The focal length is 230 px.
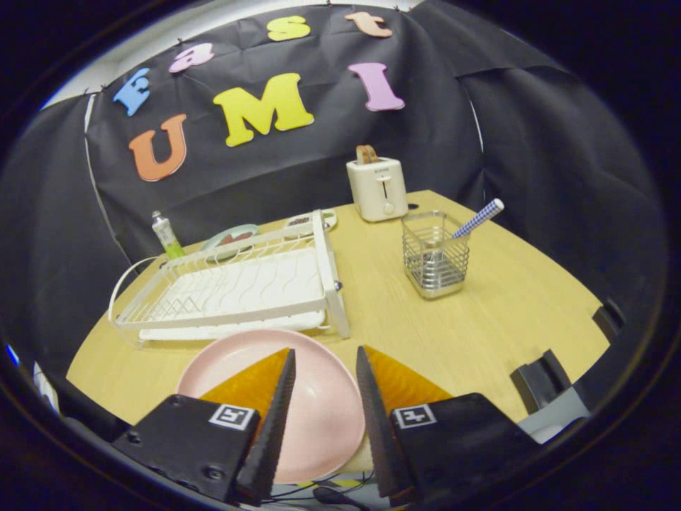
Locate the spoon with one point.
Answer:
(478, 217)

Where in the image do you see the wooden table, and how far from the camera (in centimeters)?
[506, 312], 23.9 centimeters

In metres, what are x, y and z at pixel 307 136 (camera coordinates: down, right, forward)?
(-0.491, -0.112, 0.711)

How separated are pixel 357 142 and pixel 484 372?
844mm

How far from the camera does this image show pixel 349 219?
667 millimetres

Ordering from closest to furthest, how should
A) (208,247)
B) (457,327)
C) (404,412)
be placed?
(404,412) < (457,327) < (208,247)

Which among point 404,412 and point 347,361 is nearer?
point 404,412

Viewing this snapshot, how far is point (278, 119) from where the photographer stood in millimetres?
663

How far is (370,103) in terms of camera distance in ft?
2.184

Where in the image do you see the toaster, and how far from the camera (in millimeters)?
(377, 188), 519 millimeters

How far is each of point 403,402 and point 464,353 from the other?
0.568 ft

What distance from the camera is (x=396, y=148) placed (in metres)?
0.768

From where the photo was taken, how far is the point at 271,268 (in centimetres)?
44.3

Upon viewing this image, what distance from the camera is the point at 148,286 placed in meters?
0.331

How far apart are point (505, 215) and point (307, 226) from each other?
871 millimetres

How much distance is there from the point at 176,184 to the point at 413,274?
2.993 feet

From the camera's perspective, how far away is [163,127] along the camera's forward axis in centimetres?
55.4

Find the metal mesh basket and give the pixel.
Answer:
(436, 254)

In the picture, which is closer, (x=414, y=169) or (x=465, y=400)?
(x=465, y=400)

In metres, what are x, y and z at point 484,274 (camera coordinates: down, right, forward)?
(0.034, 0.241, 0.324)

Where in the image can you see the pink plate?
(322, 397)

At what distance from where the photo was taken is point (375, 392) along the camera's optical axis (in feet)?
0.283
